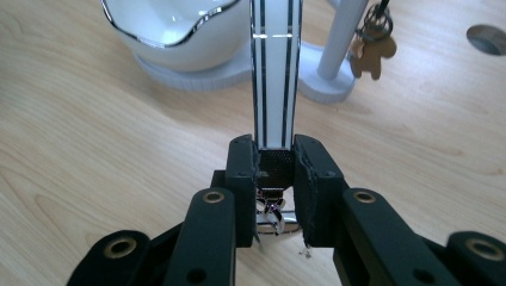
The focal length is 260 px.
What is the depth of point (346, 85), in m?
0.246
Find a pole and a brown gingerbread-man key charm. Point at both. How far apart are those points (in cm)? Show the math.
Pole: at (343, 41), depth ≈ 21.1 cm
Brown gingerbread-man key charm: at (371, 50), depth ≈ 20.7 cm
Difference across the image ≈ 2.3 cm
Depth difference = 21.1 - 20.7 = 0.4 cm
Total distance = √(difference across the image² + depth difference²) = √(2.3² + 0.4²) = 2.3 cm
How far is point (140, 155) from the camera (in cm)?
22.8
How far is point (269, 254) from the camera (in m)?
0.192
